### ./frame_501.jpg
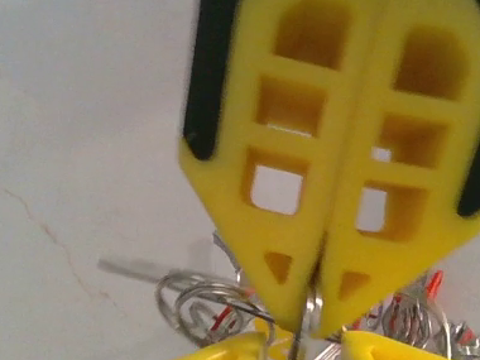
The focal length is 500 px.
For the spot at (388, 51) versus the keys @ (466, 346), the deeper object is the keys @ (466, 346).
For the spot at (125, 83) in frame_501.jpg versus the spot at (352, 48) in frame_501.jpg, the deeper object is the spot at (125, 83) in frame_501.jpg.
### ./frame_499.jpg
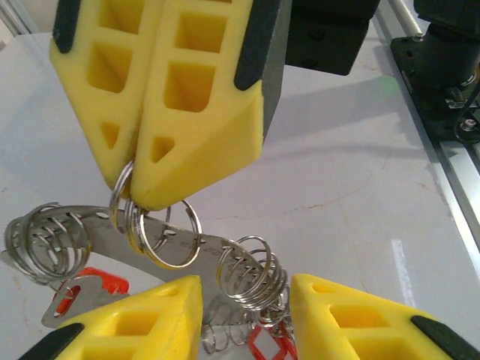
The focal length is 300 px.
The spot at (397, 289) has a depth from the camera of 0.23 metres.
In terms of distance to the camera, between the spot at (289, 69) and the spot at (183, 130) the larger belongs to the spot at (289, 69).
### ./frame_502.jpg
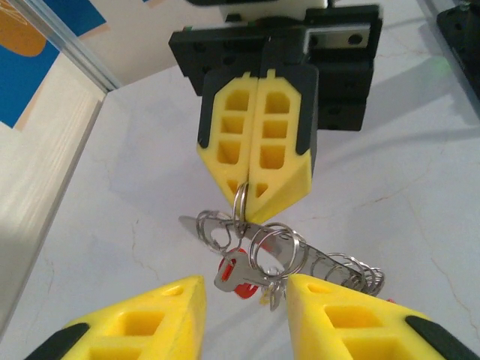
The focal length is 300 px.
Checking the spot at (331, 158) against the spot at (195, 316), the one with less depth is the spot at (195, 316).
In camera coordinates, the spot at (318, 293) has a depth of 0.08 metres.
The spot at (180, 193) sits 0.47 metres from the camera.
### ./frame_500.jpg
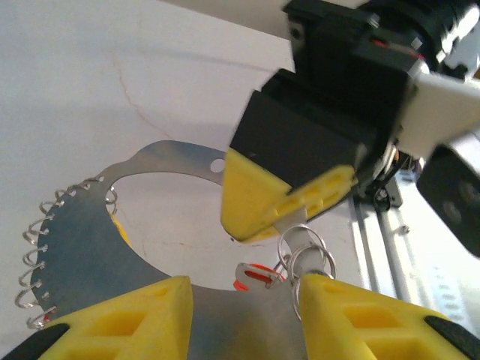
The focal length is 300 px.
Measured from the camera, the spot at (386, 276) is 0.32 metres away.
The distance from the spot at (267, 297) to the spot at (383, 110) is 0.09 metres.
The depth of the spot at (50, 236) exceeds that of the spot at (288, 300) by 0.04 metres.
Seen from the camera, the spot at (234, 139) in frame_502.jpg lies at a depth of 0.13 metres.
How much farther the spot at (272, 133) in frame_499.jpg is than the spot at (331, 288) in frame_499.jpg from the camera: 0.27 metres.
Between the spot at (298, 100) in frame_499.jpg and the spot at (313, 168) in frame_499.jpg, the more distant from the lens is the spot at (298, 100) in frame_499.jpg.
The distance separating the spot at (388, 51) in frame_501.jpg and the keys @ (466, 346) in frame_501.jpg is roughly 0.23 metres.
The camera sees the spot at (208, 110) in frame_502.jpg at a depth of 0.14 metres.
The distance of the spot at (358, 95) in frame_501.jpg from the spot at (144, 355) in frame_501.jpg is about 0.27 metres.
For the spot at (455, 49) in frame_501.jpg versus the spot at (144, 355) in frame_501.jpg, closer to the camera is the spot at (455, 49) in frame_501.jpg.
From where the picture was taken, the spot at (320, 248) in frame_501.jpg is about 0.08 metres away.
